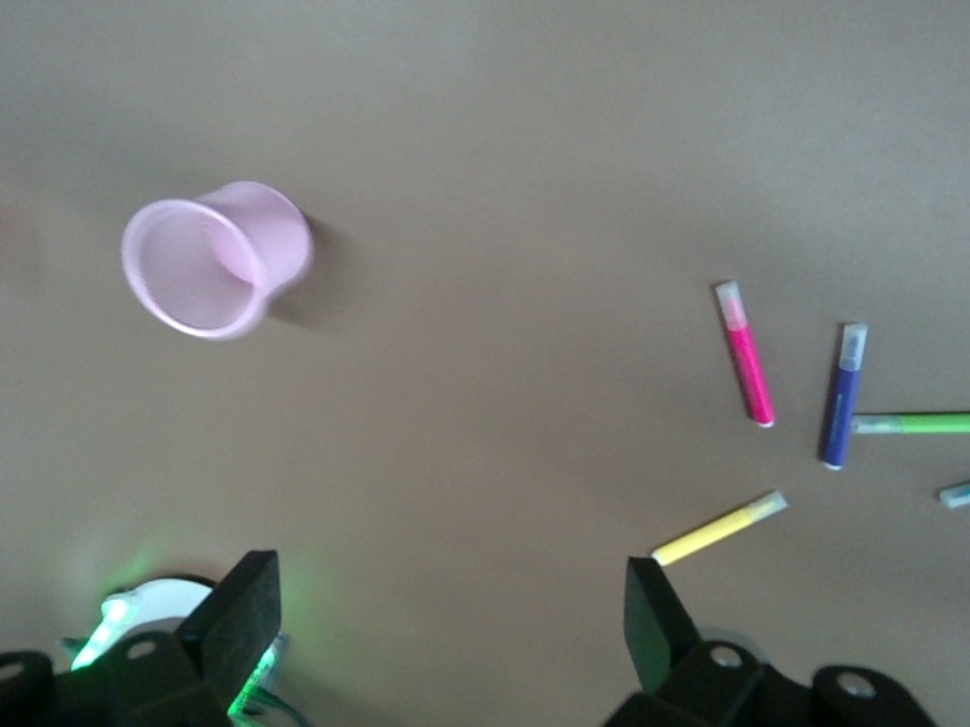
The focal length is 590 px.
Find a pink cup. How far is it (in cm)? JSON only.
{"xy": [212, 261], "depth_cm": 45.6}
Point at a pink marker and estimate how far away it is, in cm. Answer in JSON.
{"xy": [744, 352], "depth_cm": 45.9}
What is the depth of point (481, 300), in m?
0.464
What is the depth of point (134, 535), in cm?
60.5
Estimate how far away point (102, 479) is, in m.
0.575
